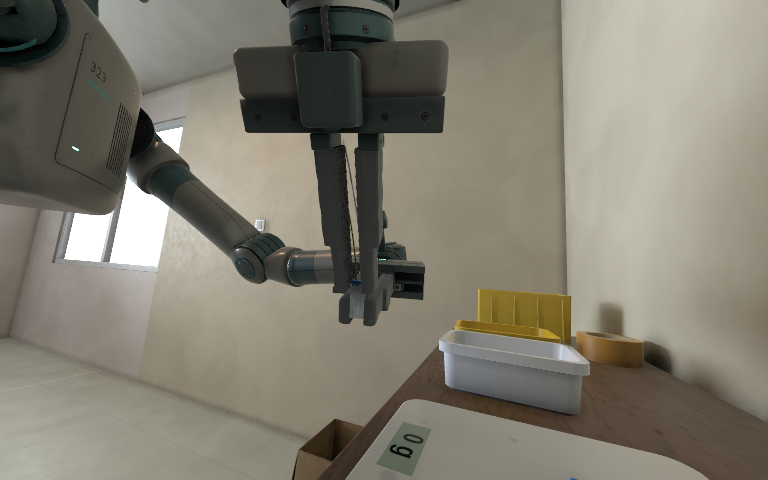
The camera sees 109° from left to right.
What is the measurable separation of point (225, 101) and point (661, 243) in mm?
2804

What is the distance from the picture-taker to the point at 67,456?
4.246 feet

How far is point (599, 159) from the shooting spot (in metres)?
0.869

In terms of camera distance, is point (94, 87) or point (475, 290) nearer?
point (94, 87)

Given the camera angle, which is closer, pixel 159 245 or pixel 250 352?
pixel 250 352

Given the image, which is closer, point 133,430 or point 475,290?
point 475,290

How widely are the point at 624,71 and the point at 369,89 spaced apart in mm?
908

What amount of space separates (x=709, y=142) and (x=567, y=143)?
0.933 meters

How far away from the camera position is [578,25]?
111.2cm

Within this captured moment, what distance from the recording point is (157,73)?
2444 millimetres

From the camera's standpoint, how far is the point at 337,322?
1.595 metres

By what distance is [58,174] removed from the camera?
38.5cm

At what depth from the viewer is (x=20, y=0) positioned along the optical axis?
11.84 inches

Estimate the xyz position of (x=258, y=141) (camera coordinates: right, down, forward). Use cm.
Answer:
(-94.6, -74.3, 206.5)

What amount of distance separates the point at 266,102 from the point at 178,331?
2520mm

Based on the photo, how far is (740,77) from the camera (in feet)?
1.229

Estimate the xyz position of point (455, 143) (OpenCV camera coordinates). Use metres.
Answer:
(0.392, -0.530, 1.503)

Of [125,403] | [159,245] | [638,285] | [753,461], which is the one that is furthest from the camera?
[159,245]

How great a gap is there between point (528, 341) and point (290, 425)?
169.3 cm

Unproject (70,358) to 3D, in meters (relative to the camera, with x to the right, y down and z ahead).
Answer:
(-2.886, 1.091, 2.522)

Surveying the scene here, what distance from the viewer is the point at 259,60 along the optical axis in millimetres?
162

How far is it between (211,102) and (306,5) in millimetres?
2835

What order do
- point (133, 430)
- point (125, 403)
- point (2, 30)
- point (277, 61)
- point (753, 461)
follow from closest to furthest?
point (277, 61), point (753, 461), point (2, 30), point (133, 430), point (125, 403)
